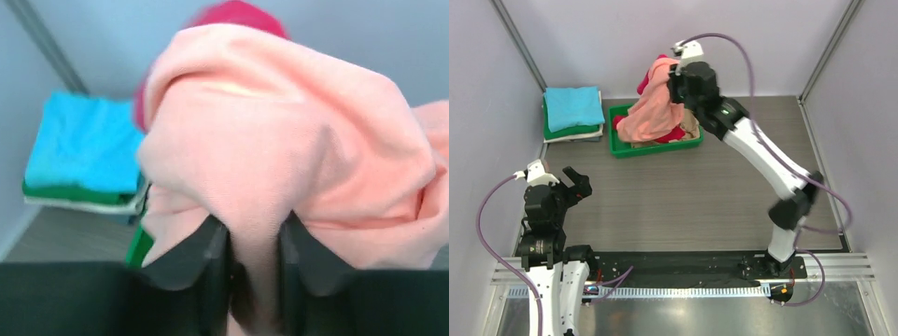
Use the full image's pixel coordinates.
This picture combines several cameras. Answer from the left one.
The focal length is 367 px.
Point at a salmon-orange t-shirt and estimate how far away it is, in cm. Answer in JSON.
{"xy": [288, 154], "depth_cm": 11.9}
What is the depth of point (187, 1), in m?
0.560
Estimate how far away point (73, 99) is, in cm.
67.8
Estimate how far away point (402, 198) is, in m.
0.137
